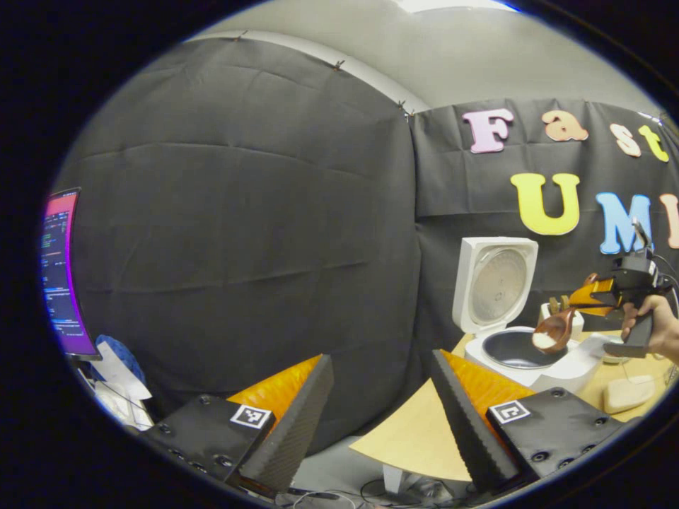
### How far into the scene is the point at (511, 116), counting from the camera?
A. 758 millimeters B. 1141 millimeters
A

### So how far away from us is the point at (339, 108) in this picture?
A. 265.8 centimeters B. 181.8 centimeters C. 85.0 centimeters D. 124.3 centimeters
C

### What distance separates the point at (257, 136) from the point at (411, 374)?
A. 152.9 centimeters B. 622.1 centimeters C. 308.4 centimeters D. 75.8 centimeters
A

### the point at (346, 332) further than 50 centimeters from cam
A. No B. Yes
B

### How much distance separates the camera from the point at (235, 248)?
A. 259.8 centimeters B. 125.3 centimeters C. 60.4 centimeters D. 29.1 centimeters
C

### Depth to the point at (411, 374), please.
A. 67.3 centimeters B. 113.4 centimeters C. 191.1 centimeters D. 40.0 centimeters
B

